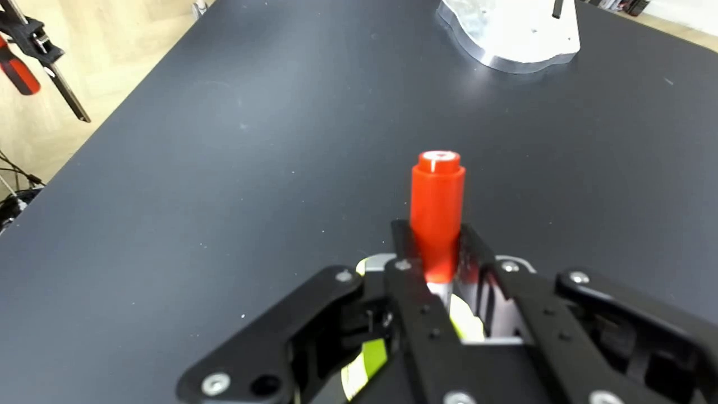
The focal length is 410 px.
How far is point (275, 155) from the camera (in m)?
0.41
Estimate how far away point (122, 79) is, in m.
1.34
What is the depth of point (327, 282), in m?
0.12
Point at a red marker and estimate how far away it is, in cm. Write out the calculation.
Location: (437, 173)
Edges: (410, 225), (459, 229)
Size in the image = sqrt((459 - 410)^2 + (229 - 225)^2) = 49 px
Actual size ≈ 1.9 cm
Depth = focal length * actual size / size in the image = 410 * 1.9 / 49 = 15.9 cm
